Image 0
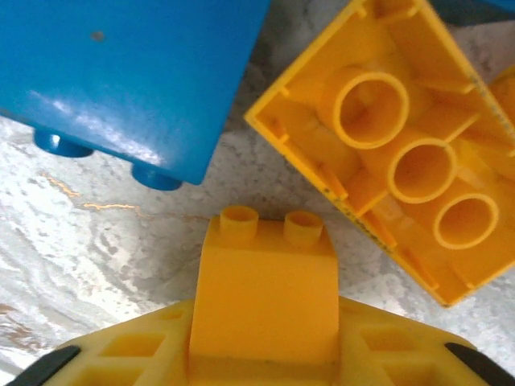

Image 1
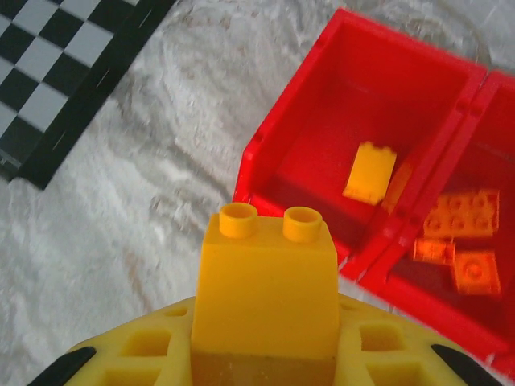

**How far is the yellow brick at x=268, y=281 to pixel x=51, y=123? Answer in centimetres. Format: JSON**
{"value_cm": 32.6}

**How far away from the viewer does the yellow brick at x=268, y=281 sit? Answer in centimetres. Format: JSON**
{"value_cm": 6.9}

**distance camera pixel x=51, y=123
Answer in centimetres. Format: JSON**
{"value_cm": 30.6}

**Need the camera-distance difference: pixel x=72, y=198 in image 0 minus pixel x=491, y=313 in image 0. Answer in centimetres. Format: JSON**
{"value_cm": -2.1}

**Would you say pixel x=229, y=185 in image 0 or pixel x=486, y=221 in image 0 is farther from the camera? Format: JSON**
{"value": "pixel x=229, y=185 in image 0"}

